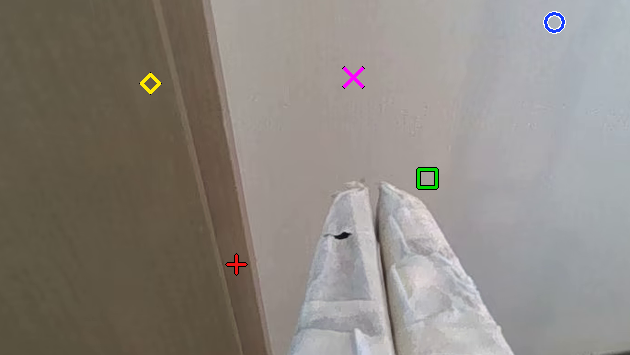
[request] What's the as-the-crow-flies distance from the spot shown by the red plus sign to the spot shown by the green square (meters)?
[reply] Just about 0.248 metres.
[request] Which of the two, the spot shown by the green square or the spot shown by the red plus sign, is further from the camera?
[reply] Farther: the spot shown by the green square
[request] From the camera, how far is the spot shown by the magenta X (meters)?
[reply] The depth is 0.441 metres.
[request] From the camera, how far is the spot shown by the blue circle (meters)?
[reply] 0.443 metres or so.
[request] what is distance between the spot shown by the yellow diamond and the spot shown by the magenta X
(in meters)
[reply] My estimate is 0.221 metres.
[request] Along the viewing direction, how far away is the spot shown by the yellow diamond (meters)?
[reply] Looks like 0.244 metres.
